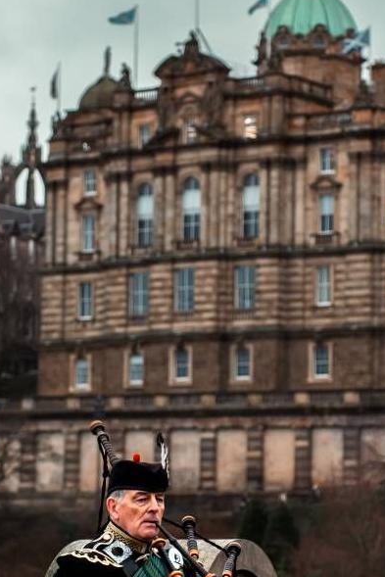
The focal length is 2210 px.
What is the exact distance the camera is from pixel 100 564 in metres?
11.2

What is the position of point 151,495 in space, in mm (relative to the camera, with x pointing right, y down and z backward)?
(-215, 1080, -11501)

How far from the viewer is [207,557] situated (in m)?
12.1

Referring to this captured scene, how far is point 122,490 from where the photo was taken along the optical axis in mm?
11513

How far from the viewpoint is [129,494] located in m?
11.5

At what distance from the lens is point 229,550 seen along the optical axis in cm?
1218

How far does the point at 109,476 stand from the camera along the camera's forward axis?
1172 centimetres

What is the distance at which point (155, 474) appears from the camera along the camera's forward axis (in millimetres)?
11520

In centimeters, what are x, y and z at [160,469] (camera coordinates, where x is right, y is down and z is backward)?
(-17, 95, -1160)

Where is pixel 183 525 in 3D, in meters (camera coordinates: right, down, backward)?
(-0.05, 1.30, -12.02)

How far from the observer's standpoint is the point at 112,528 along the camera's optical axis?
11.5 metres

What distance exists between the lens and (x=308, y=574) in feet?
253
